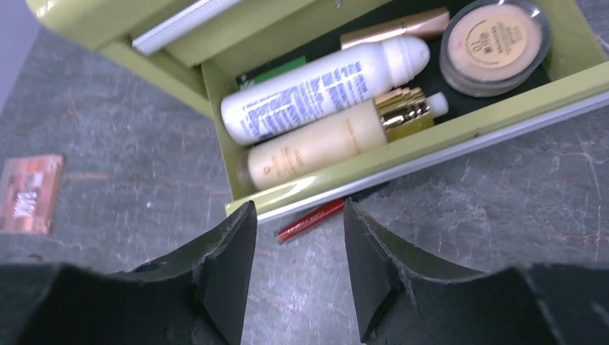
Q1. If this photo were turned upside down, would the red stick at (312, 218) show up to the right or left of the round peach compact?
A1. Right

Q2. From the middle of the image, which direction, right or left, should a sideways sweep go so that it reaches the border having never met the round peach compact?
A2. Left

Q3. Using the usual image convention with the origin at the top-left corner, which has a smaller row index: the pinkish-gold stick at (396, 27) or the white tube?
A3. The pinkish-gold stick

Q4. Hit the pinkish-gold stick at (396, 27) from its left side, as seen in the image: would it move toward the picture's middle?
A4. No

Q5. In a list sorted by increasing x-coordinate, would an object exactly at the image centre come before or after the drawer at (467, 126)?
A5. Before

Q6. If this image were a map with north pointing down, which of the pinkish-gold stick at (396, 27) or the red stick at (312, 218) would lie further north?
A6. The red stick

